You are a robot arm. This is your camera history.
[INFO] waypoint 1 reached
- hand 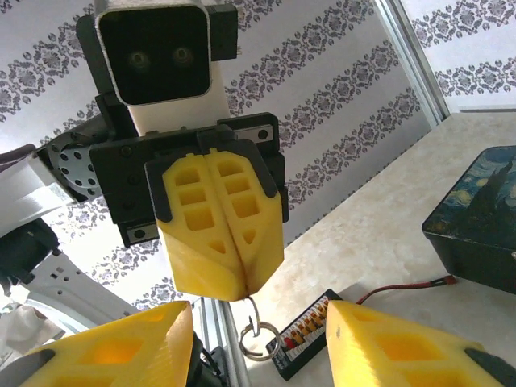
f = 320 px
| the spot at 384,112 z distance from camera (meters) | 0.804 |
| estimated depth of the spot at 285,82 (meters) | 0.729 |
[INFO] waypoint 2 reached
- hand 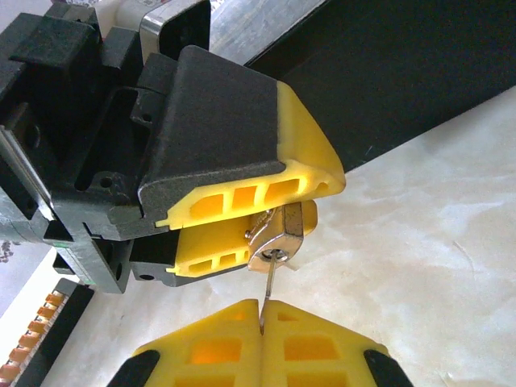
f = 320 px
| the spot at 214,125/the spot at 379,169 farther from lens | spot at 379,169 |
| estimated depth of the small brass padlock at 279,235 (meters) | 0.098 |
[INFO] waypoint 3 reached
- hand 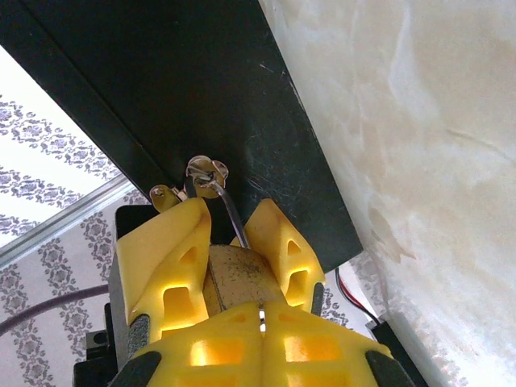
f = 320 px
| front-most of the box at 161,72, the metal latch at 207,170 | box |
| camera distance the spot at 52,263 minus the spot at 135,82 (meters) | 0.683 |
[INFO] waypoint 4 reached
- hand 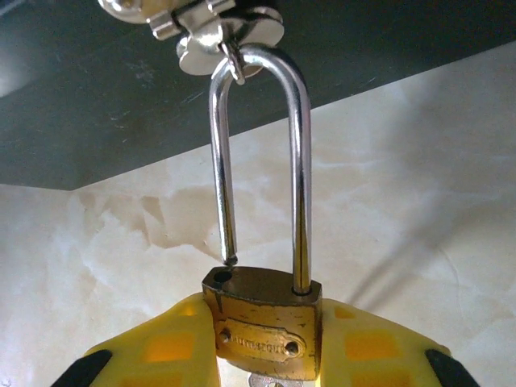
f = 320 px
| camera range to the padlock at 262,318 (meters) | 0.077 |
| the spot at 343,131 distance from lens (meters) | 0.113 |
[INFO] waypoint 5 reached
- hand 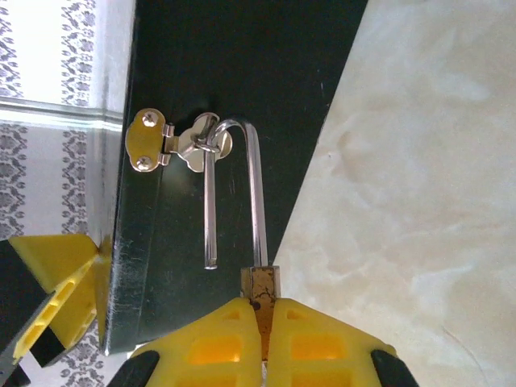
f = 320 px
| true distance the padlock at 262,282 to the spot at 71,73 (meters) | 0.656 |
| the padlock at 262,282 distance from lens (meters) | 0.092 |
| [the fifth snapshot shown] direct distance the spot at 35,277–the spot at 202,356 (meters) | 0.125 |
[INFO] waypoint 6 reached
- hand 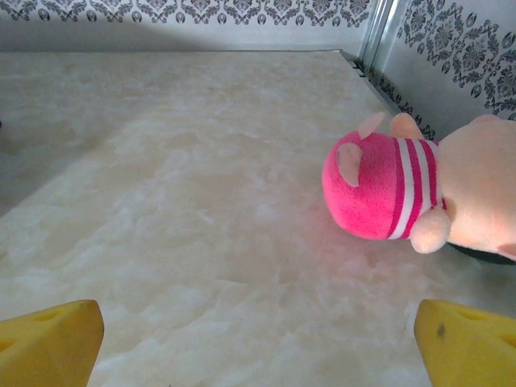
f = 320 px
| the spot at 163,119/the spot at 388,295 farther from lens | spot at 163,119 |
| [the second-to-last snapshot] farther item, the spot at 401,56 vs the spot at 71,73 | spot at 71,73 |
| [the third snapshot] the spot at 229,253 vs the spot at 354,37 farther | spot at 229,253 |
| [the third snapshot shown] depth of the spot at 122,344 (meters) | 0.101 |
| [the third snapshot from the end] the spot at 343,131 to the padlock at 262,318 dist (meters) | 0.070 |
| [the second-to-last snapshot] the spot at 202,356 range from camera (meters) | 0.072 |
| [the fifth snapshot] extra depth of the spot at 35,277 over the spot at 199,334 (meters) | 0.081 |
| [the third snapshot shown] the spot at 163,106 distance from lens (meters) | 0.134 |
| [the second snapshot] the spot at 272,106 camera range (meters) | 0.096 |
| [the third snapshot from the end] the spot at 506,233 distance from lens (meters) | 0.095 |
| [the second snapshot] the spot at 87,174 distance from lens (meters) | 0.080 |
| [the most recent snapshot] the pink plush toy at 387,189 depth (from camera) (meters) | 0.210 |
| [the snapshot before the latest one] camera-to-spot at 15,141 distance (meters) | 0.637 |
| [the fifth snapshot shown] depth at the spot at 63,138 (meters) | 0.684 |
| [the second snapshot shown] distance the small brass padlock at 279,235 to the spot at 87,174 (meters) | 0.056 |
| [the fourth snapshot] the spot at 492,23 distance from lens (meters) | 0.086 |
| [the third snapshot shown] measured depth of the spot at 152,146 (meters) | 0.143 |
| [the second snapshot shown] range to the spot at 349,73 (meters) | 0.137 |
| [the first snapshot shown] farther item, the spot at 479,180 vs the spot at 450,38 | spot at 450,38 |
